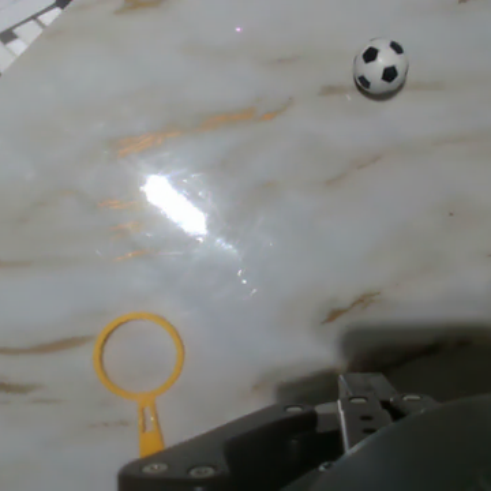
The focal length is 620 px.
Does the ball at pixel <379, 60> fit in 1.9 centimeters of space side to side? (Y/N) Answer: N.
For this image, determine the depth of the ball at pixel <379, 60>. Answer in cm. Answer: About 39.7 centimeters.
